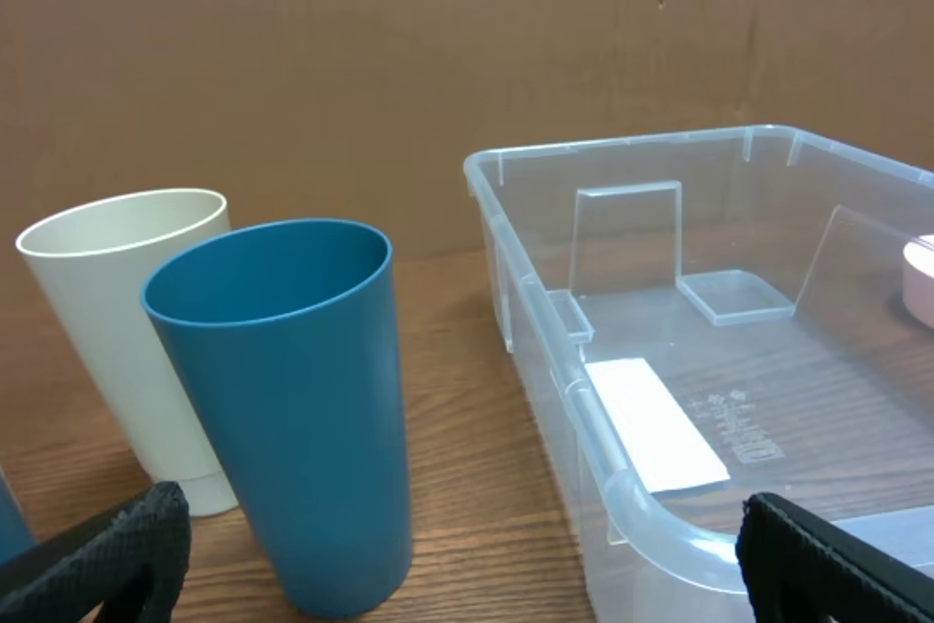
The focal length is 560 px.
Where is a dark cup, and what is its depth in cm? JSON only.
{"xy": [272, 300], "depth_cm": 25.4}
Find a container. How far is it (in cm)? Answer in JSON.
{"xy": [737, 372], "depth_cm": 40.0}
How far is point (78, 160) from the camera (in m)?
0.54
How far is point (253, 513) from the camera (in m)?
0.23
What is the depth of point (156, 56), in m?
0.50
